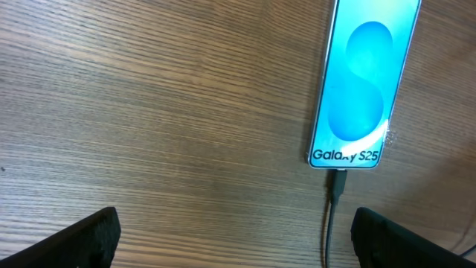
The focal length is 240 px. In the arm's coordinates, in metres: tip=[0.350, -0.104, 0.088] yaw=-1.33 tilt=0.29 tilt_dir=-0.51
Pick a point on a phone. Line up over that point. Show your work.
Phone: at (372, 23)
Where the gripper would land: (212, 146)
Error right in the picture: about 0.123 m
Error up in the picture: about 0.094 m
Picture right, in the arm's axes = (cos(yaw), sin(yaw)) = (cos(-1.33), sin(-1.33)) = (0.238, -0.971)
Picture up, in the arm's axes = (-sin(yaw), cos(yaw)) = (0.971, 0.238)
Move = error right * picture right + error up * picture up = 0.123 * (0.238, -0.971) + 0.094 * (0.971, 0.238) = (0.121, -0.097) m
Target = tip + move = (0.350, -0.104) + (0.121, -0.097) = (0.471, -0.201) m
Length of the move = sqrt(0.121^2 + (-0.097)^2) = 0.155 m
Lined up before moving (within 0.02 m)? 0.155 >= 0.02, so no
